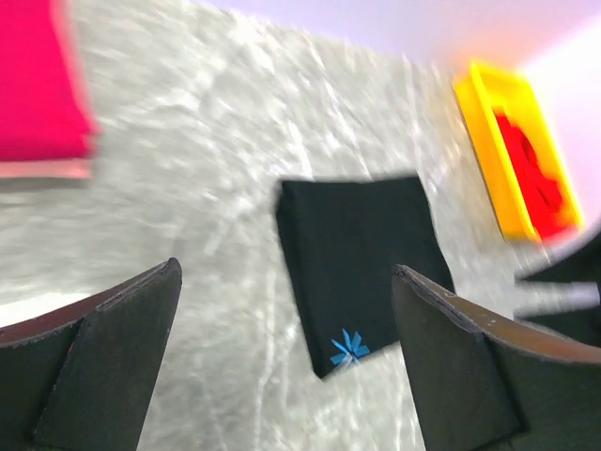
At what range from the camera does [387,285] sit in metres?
0.520

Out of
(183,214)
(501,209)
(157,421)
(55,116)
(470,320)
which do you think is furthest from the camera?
(501,209)

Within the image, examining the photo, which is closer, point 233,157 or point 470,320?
point 470,320

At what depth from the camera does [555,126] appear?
0.837 m

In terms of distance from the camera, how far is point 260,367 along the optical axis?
39.5 centimetres

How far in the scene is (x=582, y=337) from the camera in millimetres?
342

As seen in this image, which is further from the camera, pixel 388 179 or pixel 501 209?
pixel 501 209

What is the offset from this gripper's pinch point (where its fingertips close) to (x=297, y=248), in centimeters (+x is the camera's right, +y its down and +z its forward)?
(0.4, 0.8, 30.4)

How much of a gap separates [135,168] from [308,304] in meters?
0.245

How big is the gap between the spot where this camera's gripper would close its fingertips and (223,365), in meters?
0.266

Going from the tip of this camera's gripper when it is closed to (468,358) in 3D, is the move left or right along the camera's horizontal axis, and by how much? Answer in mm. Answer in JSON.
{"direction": "right", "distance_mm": 43}

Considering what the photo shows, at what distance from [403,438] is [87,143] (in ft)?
1.607

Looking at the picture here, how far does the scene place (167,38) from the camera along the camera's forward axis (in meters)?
0.445

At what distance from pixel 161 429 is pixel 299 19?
0.568 m

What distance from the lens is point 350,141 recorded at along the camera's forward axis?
0.567m

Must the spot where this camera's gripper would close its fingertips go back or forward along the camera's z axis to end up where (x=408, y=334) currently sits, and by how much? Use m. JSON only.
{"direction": "back", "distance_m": 0.024}

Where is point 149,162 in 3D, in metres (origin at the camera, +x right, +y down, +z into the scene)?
(-0.160, -0.070, 0.392)

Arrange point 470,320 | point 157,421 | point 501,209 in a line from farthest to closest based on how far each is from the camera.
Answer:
1. point 501,209
2. point 157,421
3. point 470,320

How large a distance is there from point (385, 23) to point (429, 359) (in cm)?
64.6

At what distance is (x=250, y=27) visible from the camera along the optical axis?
1.711ft

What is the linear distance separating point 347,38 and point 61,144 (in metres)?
0.504

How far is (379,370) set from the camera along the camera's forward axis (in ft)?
1.567

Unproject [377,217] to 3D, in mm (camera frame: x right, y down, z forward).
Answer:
(114, -15, 533)

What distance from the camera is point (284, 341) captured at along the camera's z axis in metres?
0.418

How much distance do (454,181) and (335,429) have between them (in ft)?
1.591

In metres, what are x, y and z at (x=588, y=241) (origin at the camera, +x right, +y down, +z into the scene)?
(0.283, 0.013, 0.355)

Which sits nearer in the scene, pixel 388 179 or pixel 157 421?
pixel 157 421
